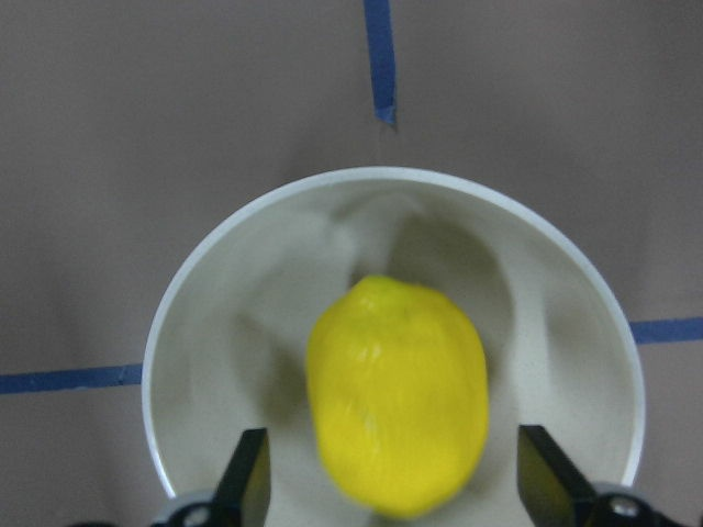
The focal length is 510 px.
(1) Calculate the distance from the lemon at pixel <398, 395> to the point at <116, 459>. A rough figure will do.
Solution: 17 cm
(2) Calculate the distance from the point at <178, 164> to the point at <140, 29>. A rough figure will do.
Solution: 6 cm
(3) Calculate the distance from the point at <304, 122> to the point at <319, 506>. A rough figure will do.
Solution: 15 cm
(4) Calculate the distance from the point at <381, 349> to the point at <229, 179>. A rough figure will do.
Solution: 10 cm
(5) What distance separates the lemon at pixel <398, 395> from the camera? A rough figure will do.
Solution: 17 cm
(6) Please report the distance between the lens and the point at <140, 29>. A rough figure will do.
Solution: 21 cm
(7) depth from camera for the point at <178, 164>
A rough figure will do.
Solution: 22 cm
